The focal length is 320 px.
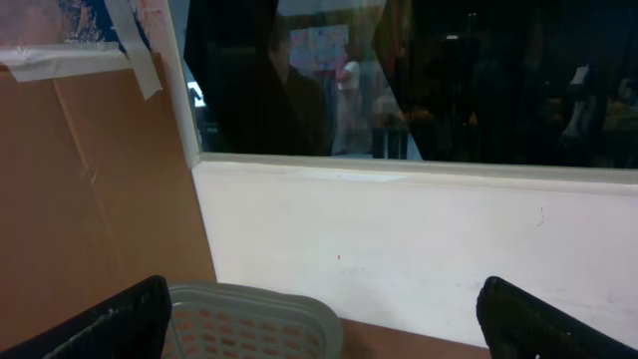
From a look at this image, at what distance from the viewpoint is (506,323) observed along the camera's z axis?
80mm

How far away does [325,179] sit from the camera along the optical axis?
0.647m

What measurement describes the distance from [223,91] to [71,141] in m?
0.306

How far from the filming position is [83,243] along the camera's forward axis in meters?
0.529

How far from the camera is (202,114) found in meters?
0.755

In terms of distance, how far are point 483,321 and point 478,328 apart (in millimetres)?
671

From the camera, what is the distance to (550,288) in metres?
0.569

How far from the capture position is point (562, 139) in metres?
0.523

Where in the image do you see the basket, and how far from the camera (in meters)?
(249, 319), 0.447 meters

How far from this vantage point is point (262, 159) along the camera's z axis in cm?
72.5

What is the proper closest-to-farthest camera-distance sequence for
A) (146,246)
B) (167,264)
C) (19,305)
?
(19,305)
(146,246)
(167,264)

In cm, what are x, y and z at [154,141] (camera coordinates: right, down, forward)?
(-33.9, -7.9, 65.2)

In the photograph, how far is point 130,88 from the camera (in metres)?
0.593

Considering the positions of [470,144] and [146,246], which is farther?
[146,246]

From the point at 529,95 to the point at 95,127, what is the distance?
717 millimetres

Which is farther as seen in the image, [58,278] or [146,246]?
[146,246]

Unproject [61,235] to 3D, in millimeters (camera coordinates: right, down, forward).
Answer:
(-405, 87, 498)

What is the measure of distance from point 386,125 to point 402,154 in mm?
64
